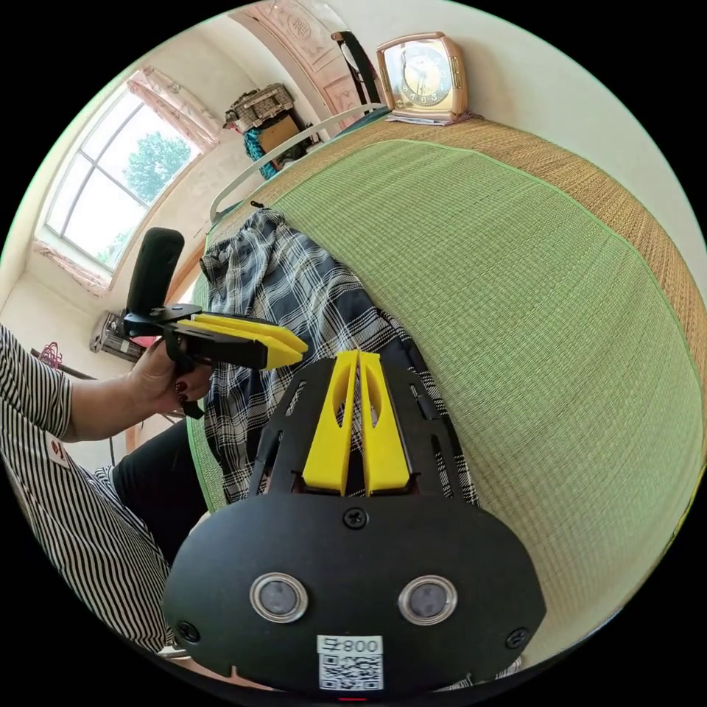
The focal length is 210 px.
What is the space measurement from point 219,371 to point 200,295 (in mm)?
265

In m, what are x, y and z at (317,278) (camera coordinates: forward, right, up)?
(0.237, -0.048, 0.100)

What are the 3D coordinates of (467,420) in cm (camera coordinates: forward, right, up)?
(14.5, 8.7, -4.7)

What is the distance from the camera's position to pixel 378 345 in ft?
0.605

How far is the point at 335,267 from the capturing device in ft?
0.763

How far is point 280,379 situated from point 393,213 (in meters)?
0.266

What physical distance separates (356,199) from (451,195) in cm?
15.9

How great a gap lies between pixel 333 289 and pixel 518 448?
231mm

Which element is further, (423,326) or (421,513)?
(423,326)

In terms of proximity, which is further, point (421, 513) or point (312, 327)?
point (312, 327)

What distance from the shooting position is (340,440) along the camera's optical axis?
70 millimetres

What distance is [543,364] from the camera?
130 millimetres

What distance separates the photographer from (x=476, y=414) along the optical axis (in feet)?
0.471

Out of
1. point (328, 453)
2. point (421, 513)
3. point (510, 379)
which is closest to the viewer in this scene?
point (421, 513)

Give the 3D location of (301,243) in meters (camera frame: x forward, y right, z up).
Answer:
(0.284, -0.085, 0.180)

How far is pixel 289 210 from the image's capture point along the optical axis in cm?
37.0

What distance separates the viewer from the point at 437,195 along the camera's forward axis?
0.229 m

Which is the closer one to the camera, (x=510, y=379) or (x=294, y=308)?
(x=510, y=379)

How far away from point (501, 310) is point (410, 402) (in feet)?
0.475

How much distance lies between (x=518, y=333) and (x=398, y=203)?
24.6 cm

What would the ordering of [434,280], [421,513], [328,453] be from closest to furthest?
[421,513] < [328,453] < [434,280]

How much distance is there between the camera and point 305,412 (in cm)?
8.0

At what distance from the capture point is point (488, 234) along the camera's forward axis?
0.183m
